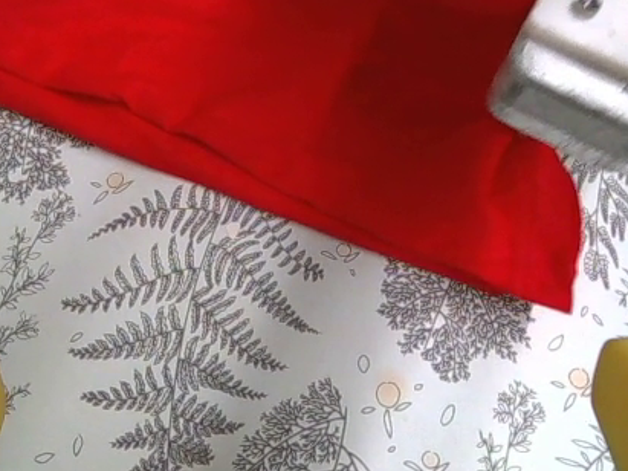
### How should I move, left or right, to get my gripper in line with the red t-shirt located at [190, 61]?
left

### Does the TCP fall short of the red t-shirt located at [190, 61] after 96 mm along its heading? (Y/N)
Y

